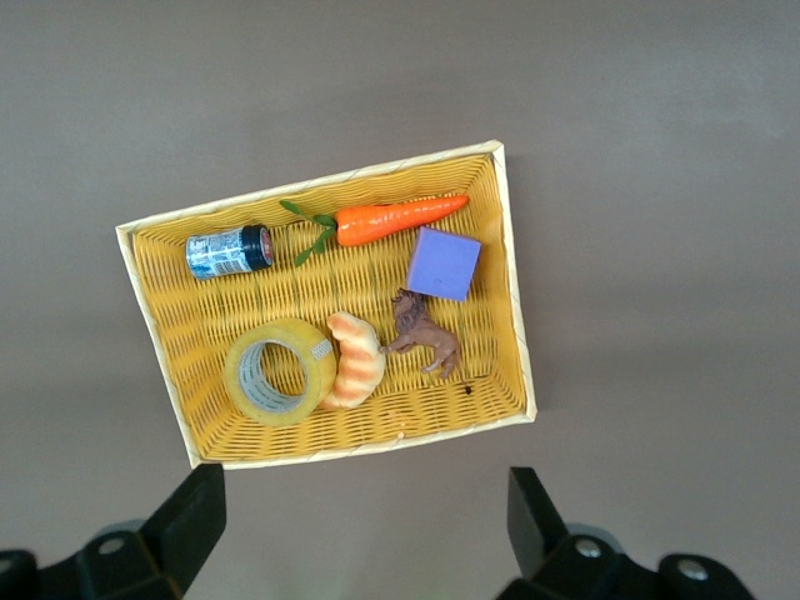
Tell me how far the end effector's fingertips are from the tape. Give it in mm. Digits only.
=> 388
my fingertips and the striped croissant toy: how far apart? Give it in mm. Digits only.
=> 368
